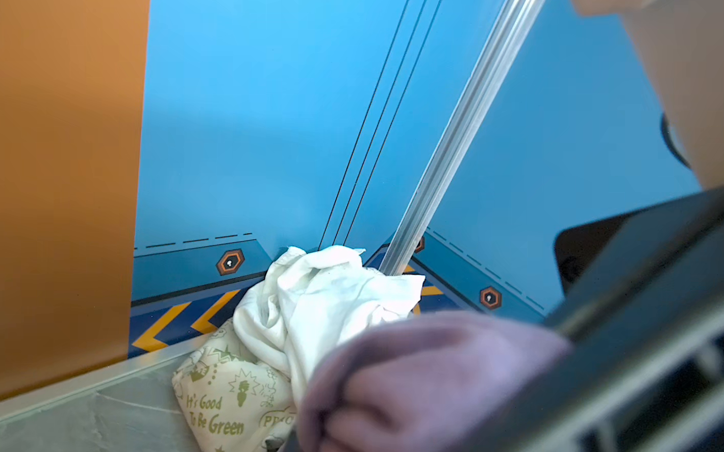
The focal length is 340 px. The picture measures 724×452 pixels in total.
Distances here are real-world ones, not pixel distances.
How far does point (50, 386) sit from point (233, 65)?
0.406 m

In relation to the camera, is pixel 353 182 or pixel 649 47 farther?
pixel 353 182

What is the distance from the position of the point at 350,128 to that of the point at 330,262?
206 millimetres

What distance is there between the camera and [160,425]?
0.363 metres

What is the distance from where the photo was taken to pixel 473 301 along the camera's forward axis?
30.18 inches

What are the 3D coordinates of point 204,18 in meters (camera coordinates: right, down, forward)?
(-0.146, -0.178, 0.310)

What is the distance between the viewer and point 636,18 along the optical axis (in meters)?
0.087

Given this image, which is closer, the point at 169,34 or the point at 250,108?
the point at 169,34

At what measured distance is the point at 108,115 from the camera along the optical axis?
287mm

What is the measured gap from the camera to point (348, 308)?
47.2 cm

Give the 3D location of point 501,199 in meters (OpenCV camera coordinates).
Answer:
(0.268, -0.046, 0.717)

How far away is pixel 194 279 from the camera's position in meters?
0.451

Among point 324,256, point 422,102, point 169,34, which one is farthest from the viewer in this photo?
point 422,102

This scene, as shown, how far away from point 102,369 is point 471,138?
0.729 metres

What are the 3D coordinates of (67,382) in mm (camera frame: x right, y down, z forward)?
(-355, 177, 362)

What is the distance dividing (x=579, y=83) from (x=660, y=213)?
66.5 centimetres

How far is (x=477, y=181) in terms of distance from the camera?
0.744 metres

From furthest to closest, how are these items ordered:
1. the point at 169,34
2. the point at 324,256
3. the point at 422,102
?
the point at 422,102
the point at 324,256
the point at 169,34

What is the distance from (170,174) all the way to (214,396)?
238mm

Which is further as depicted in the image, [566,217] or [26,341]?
[566,217]

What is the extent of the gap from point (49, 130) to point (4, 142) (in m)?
0.031

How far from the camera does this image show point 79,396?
1.143 feet

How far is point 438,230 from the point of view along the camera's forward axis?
2.639ft
